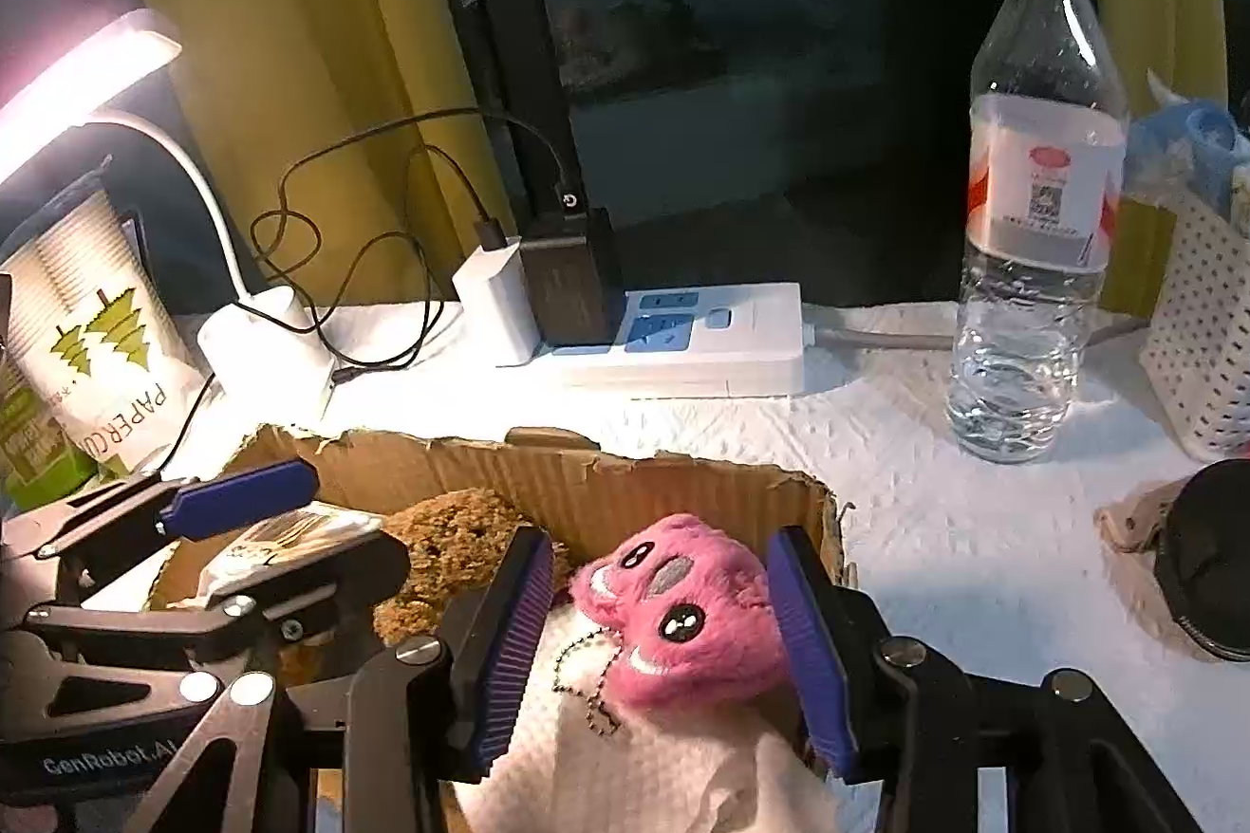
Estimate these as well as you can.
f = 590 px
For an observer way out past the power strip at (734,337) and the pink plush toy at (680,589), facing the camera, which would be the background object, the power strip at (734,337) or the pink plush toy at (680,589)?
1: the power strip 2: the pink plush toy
2: the pink plush toy
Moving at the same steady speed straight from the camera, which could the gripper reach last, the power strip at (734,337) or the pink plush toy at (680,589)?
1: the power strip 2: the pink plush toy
1: the power strip
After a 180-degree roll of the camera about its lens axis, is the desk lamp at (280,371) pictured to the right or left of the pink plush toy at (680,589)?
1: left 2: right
2: right
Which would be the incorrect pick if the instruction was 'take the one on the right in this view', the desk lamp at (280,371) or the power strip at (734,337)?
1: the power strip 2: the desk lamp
2: the desk lamp
